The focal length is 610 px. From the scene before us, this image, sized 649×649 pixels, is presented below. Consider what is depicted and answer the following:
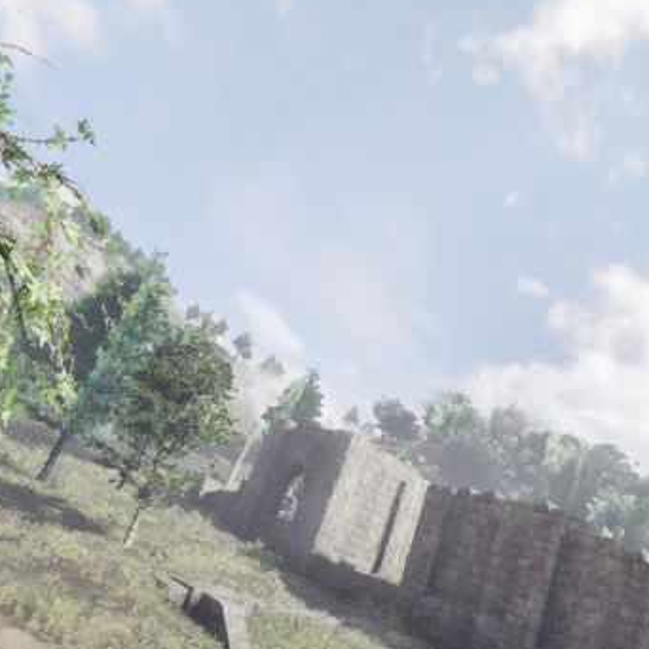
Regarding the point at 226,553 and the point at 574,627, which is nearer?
the point at 574,627

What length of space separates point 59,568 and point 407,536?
20.3 meters

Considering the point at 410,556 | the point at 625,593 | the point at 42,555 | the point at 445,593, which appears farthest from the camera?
the point at 410,556

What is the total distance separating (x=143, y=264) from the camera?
30.6 m

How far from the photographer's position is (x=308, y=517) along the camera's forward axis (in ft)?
90.1

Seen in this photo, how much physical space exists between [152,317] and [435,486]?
15514 millimetres

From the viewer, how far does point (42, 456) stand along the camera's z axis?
117ft

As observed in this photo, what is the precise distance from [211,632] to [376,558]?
16260 millimetres

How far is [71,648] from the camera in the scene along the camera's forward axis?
11.3 metres

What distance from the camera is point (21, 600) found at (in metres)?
12.2

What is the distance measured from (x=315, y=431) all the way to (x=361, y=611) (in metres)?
10.4

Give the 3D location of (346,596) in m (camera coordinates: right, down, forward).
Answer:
(0.96, 11.54, 24.09)

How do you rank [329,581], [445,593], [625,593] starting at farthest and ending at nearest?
[329,581], [445,593], [625,593]

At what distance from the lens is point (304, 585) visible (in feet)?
77.2

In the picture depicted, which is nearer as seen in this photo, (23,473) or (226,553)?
(226,553)

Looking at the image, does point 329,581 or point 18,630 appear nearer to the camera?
point 18,630

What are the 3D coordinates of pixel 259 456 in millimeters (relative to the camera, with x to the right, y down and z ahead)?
(-3305, 7192, 31624)

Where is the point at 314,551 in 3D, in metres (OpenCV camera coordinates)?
(-0.40, 10.41, 26.38)

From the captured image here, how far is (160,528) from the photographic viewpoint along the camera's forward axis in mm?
23972

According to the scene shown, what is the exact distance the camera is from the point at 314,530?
26.9m

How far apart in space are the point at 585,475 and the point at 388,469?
37612 millimetres

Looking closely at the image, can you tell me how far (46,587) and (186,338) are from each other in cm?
2834

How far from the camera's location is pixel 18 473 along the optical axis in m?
27.4
